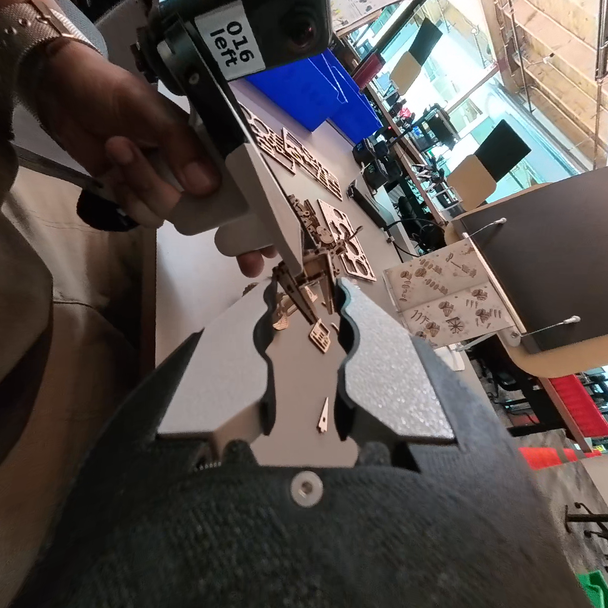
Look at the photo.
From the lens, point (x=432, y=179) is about 2.036 m away.
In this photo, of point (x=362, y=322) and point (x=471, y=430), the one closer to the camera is point (x=471, y=430).
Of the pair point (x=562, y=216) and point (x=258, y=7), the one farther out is point (x=562, y=216).
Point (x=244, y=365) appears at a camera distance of 0.081 m.
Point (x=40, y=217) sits 0.245 m from the camera.
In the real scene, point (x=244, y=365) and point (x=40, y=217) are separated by 0.289 m, point to point.
